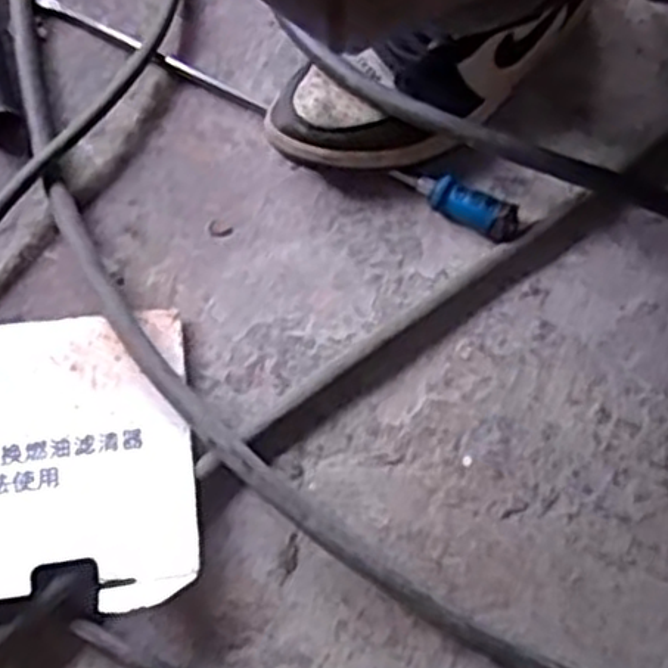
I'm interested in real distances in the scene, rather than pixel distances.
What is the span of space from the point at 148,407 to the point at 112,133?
0.212 m

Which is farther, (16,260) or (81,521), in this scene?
(16,260)

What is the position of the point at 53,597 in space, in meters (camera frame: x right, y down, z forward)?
(-0.168, 0.158, 0.594)

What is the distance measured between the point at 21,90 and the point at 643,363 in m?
0.484

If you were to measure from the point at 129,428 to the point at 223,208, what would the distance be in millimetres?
172

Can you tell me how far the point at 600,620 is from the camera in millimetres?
614

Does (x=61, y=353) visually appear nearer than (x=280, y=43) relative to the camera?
Yes

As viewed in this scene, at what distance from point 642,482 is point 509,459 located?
0.293ft

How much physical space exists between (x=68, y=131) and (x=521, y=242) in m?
0.326

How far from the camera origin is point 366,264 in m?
0.675

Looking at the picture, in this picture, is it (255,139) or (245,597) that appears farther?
(255,139)

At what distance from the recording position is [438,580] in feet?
2.039

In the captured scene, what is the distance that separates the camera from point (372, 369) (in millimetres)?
652

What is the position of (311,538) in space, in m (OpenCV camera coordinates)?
(-0.014, 0.132, 0.628)

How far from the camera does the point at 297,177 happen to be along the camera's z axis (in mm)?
694

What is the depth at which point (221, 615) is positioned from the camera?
2.020 ft

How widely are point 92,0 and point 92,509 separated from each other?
38.4cm

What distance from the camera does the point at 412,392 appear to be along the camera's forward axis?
25.64 inches

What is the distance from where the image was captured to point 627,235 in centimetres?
67.6

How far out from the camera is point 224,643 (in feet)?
2.013

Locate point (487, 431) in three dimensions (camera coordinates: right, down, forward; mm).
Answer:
(103, 65, 643)
